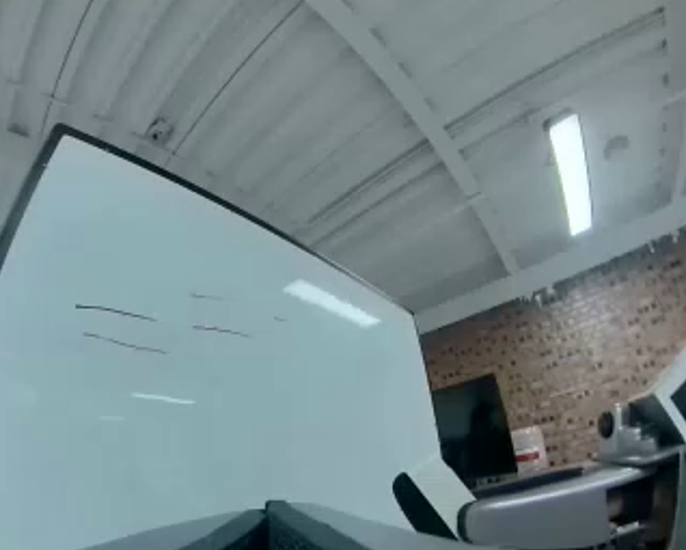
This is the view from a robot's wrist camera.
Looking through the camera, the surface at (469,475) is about 168.6 cm away.
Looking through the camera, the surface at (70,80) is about 103.7 cm away.
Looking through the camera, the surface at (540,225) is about 217.8 cm away.
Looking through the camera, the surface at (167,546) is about 5.1 cm away.
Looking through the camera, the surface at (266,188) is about 182.5 cm away.
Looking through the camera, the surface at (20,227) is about 25.6 cm away.
